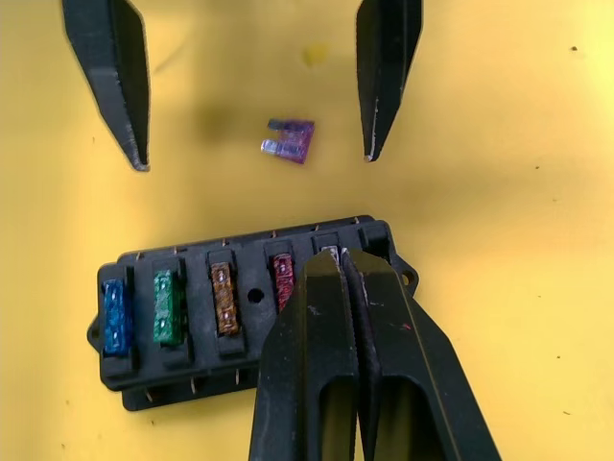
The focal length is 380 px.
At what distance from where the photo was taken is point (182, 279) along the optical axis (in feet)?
0.39

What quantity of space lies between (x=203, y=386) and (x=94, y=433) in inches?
1.47

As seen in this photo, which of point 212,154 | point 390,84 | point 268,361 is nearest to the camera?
point 268,361

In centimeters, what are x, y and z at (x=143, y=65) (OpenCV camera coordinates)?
(-5.2, -5.1, 11.8)

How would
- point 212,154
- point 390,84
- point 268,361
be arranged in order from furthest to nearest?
point 212,154 → point 390,84 → point 268,361

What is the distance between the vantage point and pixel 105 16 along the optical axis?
99mm

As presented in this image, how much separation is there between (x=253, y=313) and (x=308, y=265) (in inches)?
1.77

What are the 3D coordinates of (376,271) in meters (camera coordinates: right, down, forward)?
(0.014, 0.009, 0.077)

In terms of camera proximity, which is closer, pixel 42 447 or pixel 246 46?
pixel 42 447

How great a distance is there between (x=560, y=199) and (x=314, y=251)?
0.11m

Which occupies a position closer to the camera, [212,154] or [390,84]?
[390,84]

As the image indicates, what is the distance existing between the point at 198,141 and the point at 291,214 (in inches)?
1.88

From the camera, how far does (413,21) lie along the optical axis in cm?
11.0

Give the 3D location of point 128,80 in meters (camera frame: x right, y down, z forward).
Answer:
(-0.052, -0.043, 0.108)

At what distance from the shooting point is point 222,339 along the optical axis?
11.3cm

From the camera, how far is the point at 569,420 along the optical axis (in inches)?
5.01

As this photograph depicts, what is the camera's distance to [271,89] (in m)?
0.16

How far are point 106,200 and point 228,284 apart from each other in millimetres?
61

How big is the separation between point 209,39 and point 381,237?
4.49 inches

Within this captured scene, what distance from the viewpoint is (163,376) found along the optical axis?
0.364 feet

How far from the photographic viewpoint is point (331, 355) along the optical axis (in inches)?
2.36

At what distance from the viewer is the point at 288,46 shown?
0.16 metres
